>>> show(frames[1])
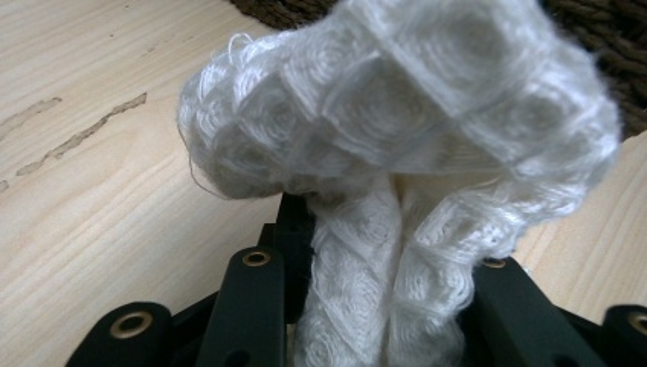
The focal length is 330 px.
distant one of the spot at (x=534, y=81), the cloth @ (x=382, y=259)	the cloth @ (x=382, y=259)
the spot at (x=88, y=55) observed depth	16cm
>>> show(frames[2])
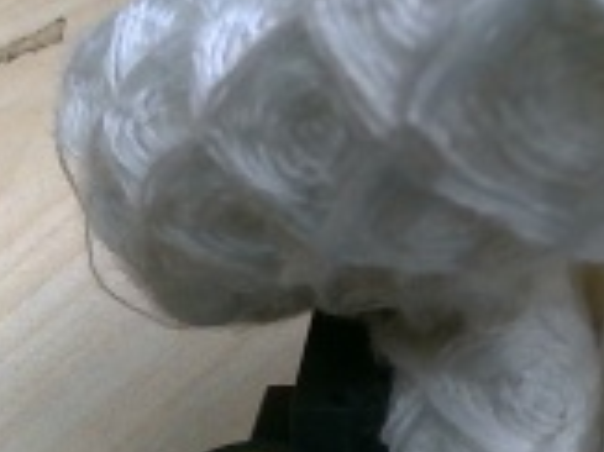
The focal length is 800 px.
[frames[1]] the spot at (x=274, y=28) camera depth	18cm
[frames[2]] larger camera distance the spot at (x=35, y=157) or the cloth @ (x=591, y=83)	the spot at (x=35, y=157)
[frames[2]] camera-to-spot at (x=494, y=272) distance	6cm
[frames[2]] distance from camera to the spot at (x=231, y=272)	7cm
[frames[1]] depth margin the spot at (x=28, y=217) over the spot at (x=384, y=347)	6cm
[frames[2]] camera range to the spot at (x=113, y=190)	7cm
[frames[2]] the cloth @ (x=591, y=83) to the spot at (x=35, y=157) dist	13cm
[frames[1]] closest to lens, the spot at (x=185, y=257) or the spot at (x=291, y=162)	the spot at (x=291, y=162)
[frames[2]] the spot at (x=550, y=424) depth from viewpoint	7cm
